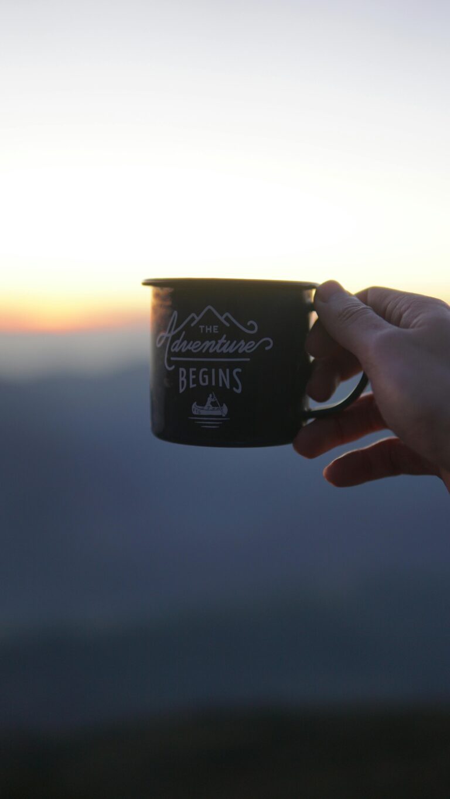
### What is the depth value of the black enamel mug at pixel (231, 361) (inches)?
Approx. 16.9 inches

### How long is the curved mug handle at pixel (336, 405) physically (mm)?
Approx. 70 millimeters

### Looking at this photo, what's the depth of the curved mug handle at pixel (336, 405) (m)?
Approx. 0.468 meters

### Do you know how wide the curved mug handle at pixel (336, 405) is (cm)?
Approx. 3.0 centimeters

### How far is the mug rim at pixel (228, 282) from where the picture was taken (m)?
Approx. 0.424 meters

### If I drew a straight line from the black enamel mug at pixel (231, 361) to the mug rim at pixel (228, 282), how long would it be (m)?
Approx. 0.038 meters

